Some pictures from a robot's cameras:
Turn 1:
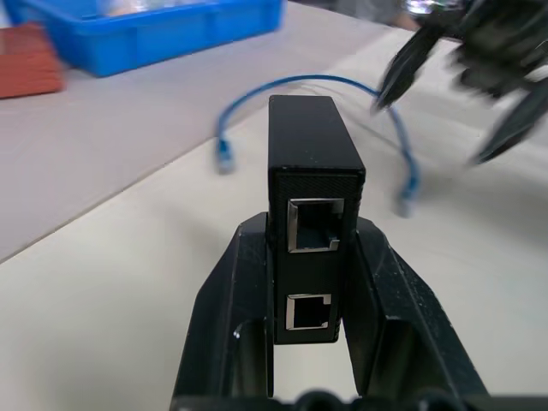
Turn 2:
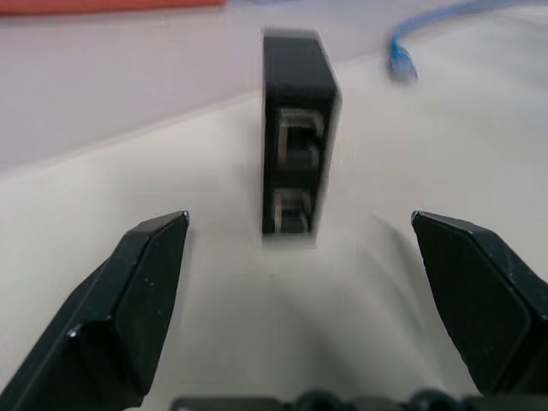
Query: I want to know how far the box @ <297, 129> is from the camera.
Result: Around 0.089 m.
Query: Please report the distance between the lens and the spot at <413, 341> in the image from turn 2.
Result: Somewhere near 0.089 m.
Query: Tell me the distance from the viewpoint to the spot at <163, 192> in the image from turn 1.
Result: Approximately 0.235 m.
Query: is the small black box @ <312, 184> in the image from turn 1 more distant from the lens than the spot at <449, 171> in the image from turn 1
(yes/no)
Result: no
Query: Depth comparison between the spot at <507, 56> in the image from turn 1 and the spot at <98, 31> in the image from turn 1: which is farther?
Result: Farther: the spot at <98, 31> in the image from turn 1
